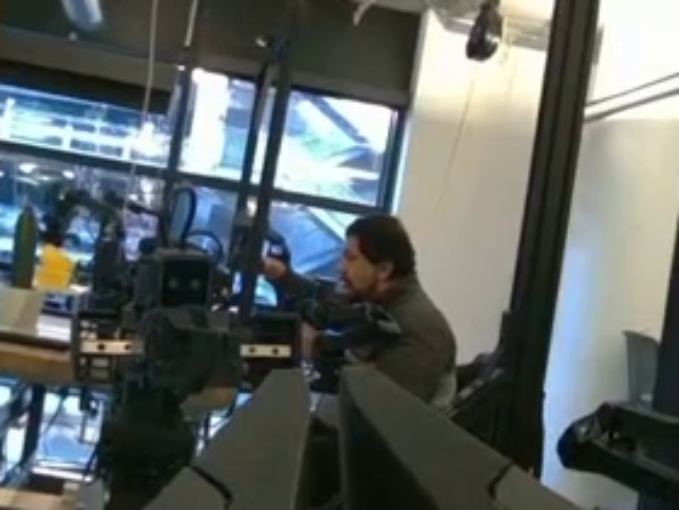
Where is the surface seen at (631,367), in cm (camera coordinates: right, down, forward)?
(142.8, 56.0, 403.1)

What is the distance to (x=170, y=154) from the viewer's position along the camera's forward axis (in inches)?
170.13

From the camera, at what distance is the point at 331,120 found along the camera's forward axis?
14.912 ft

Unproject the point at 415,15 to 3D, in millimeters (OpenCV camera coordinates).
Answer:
(425, -1373, 4616)

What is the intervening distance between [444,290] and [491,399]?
343.8 centimetres

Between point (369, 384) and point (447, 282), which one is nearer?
point (369, 384)

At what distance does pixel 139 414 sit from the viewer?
27.95 inches

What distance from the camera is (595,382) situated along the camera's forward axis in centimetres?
403.1

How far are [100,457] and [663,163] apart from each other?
3.932m

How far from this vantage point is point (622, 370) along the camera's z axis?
403.3 cm

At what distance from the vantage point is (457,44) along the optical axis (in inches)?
173.77

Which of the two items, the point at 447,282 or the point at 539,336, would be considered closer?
the point at 539,336

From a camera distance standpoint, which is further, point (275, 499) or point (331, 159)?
point (331, 159)

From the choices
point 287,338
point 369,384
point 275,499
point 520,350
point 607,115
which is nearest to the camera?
point 275,499

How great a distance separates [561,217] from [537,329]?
0.116m

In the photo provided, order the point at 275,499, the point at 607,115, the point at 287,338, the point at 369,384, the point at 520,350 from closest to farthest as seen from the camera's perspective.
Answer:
the point at 275,499
the point at 369,384
the point at 287,338
the point at 520,350
the point at 607,115

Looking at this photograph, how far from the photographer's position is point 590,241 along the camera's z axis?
4124mm

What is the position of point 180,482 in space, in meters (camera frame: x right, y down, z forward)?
(-0.015, 0.021, 0.070)

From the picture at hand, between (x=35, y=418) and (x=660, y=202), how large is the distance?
314.9 centimetres

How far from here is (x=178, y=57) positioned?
435.9 cm

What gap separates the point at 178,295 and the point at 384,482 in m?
0.560

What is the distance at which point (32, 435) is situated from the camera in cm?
279.5

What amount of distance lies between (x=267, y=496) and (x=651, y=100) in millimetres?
4324
